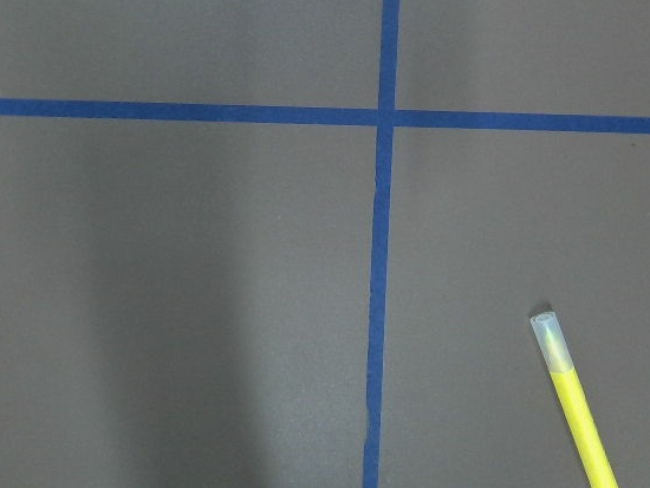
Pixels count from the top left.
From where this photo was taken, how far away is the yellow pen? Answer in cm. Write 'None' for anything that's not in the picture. 34.8 cm
